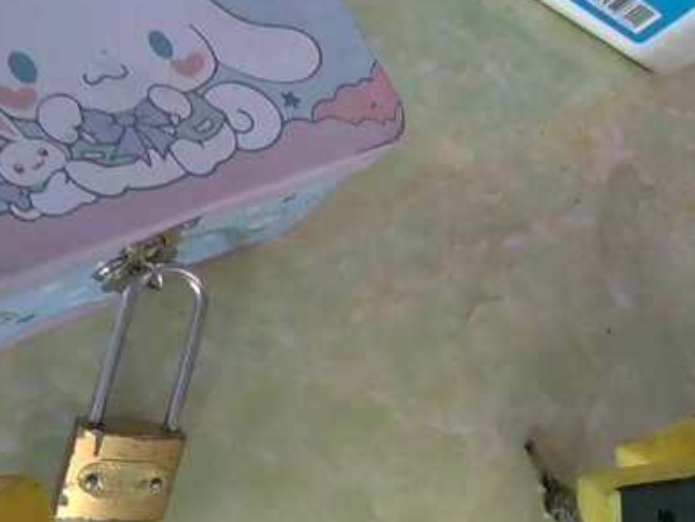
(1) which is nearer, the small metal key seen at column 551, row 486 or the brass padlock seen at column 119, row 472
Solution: the brass padlock
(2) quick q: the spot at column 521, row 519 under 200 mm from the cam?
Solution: no
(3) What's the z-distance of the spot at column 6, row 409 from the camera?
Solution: 205 mm
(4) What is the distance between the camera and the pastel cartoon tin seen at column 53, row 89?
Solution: 165 mm
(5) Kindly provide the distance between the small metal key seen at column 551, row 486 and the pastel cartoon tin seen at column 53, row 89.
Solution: 237 mm
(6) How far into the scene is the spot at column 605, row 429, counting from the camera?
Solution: 320 mm
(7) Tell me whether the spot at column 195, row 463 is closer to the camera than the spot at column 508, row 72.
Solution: yes
